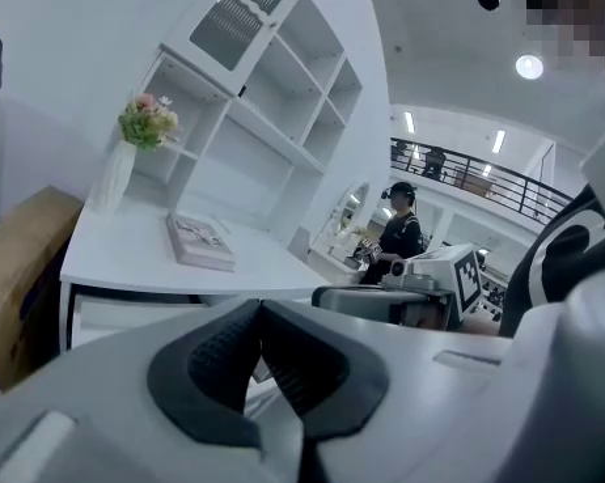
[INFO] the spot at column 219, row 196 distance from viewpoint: 0.980m
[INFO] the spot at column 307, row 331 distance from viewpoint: 0.080m
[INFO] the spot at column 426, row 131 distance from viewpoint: 4.773m
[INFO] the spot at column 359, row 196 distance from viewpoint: 2.309m
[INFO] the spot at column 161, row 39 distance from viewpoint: 0.287m
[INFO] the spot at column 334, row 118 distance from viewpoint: 1.052m
